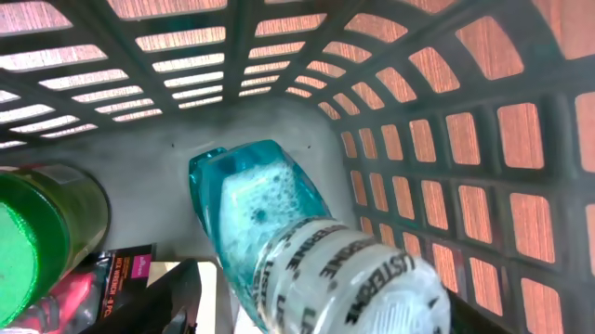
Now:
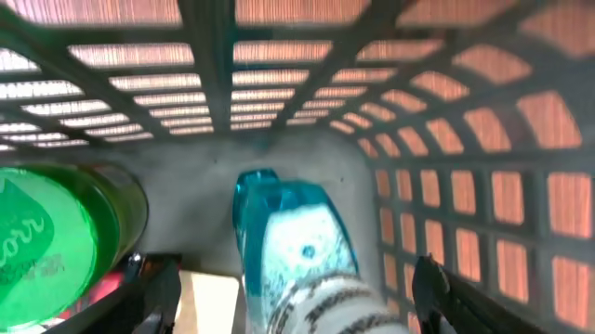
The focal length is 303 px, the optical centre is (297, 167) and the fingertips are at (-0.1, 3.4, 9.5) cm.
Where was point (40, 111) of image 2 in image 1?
out of view
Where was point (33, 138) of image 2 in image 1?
out of view
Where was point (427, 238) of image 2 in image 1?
[396, 195]
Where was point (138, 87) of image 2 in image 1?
[32, 67]
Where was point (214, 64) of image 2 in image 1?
[107, 29]
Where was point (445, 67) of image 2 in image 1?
[373, 6]
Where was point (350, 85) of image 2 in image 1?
[285, 42]
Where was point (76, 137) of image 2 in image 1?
[10, 138]
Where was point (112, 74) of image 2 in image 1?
out of view
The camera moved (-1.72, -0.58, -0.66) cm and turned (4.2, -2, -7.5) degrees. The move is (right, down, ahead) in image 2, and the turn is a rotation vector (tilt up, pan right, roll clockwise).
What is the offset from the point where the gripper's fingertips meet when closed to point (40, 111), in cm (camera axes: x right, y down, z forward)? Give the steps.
Match in image 1: out of view, so can't triangulate
Estimated depth ≈ 11.0 cm
Right of the camera ≈ -9.5 cm
Down from the camera ≈ -2.1 cm
Offset = (right, down, depth) − fingertips = (-9.5, -2.1, 11.0) − (-0.1, 3.4, 9.5) = (-9.4, -5.5, 1.5) cm
Between the fingers? no
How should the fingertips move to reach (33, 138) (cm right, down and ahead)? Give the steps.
Match in image 1: out of view, so can't triangulate
Estimated depth ≈ 14.7 cm
Right of the camera ≈ -13.1 cm
Down from the camera ≈ -1.4 cm
Offset = (right, down, depth) − fingertips = (-13.1, -1.4, 14.7) − (-0.1, 3.4, 9.5) = (-13.0, -4.8, 5.2) cm
Between the fingers? no
